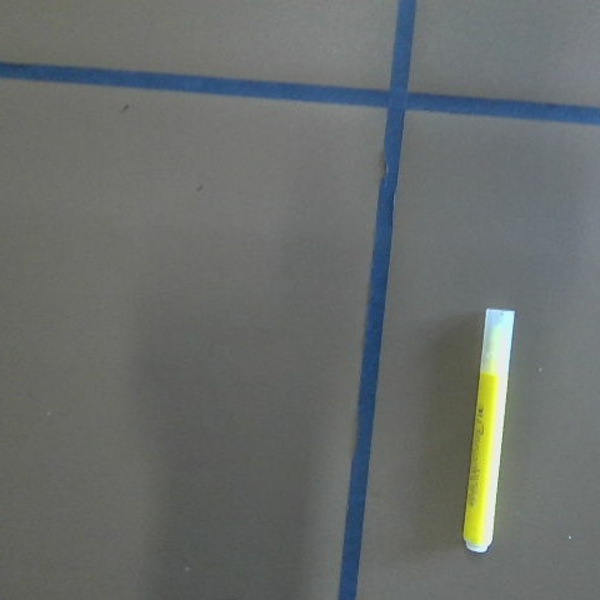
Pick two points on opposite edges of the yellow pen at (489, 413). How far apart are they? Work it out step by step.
Physical size ≈ 13.4 cm
Edges: (476, 553), (500, 309)
Size in the image = √((500 − 476)² + (553 − 309)²) = 245 px
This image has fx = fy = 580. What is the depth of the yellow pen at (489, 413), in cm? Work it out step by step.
Depth = focal length × physical size / size in the image = 580 × 13.4 / 245 = 31.7 cm
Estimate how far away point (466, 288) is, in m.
0.329
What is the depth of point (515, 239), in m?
0.329
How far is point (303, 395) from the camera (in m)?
0.332
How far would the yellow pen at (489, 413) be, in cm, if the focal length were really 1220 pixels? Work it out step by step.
Depth = focal length × physical size / size in the image = 1220 × 13.4 / 245 = 66.7 cm
